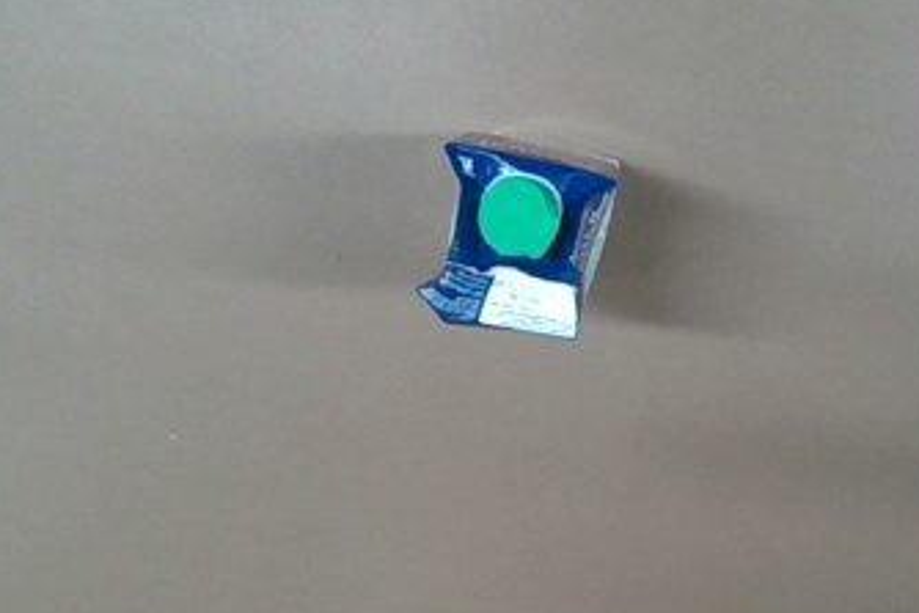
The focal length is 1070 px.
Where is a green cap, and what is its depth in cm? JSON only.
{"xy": [521, 207], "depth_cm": 42.1}
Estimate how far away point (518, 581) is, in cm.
67.2
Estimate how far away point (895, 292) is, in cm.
62.4
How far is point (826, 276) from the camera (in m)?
0.624
